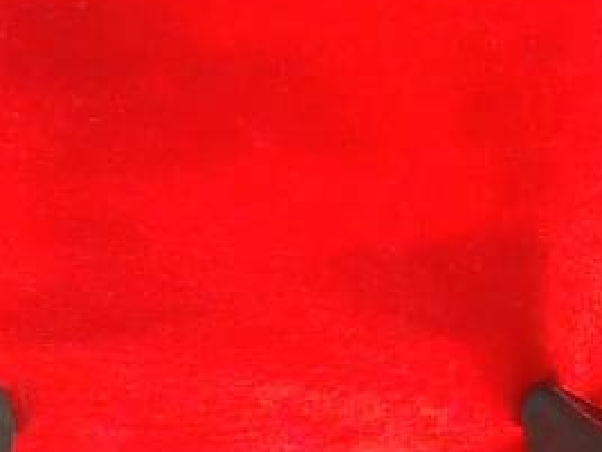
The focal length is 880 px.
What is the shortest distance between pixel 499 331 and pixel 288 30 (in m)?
0.06

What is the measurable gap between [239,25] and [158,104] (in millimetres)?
14

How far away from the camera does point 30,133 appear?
4.15 inches

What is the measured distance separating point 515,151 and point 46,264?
64mm

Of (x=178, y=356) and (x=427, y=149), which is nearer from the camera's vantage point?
(x=427, y=149)

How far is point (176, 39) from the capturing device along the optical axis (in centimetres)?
10.5

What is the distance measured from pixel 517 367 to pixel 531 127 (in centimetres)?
4.5

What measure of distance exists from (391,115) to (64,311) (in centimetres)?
5.3

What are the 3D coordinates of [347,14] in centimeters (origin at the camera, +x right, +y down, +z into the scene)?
(0.5, -2.4, 10.5)

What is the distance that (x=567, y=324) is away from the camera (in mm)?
138

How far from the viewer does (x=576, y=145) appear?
118 mm

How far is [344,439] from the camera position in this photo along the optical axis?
0.15 meters

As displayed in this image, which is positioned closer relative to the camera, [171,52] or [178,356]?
[171,52]

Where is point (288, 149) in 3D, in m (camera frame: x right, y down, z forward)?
(-0.002, -0.010, 0.117)

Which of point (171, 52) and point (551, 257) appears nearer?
point (171, 52)

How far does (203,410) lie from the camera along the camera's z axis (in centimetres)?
14.7

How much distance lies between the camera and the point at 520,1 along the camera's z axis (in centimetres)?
10.5

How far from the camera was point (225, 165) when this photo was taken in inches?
4.65

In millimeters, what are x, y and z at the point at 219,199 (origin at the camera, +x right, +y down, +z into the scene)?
(-11, -4, 121)

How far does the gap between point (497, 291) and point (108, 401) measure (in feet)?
0.21

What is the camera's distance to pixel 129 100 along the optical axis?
10.6 centimetres
